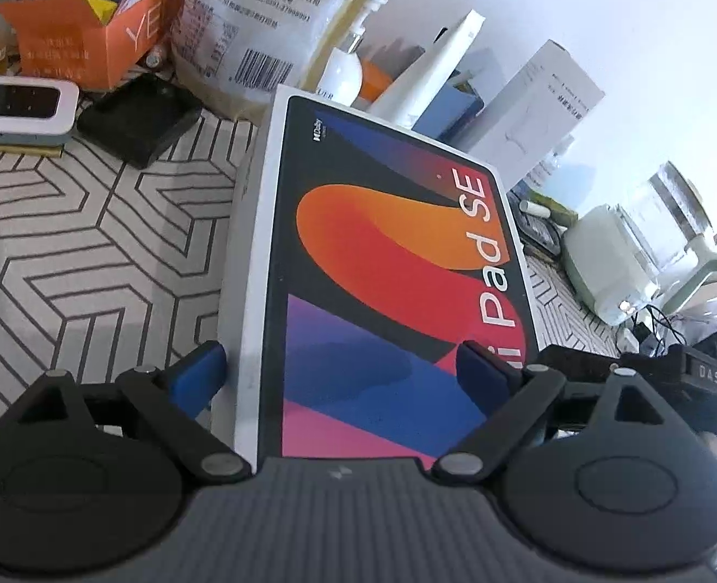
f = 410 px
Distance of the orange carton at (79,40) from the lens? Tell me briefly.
About 17.5 cm from the camera.
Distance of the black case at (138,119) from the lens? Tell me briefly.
About 22.6 cm from the camera.
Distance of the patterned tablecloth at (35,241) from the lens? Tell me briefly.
About 16.3 cm from the camera.
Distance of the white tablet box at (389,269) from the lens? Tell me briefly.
About 18.4 cm from the camera.
